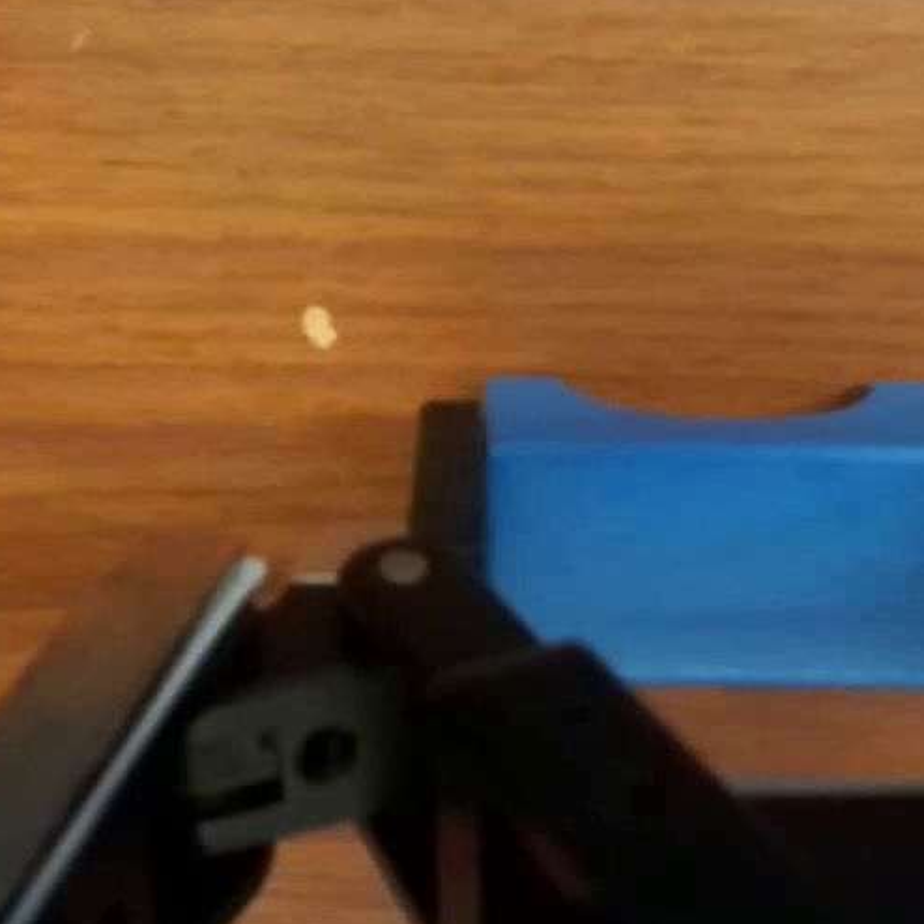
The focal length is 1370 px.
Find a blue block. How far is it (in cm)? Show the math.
Location: (752, 565)
Edge pixels: (748, 687), (752, 419)
Apparent span = sqrt((752 - 748)^2 + (687 - 419)^2) = 268 px
True span ≈ 3.1 cm
Depth = focal length * true span / apparent span = 1370 * 3.1 / 268 = 15.8 cm
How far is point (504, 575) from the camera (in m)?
0.157
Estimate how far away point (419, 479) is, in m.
0.142
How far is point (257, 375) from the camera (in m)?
0.181
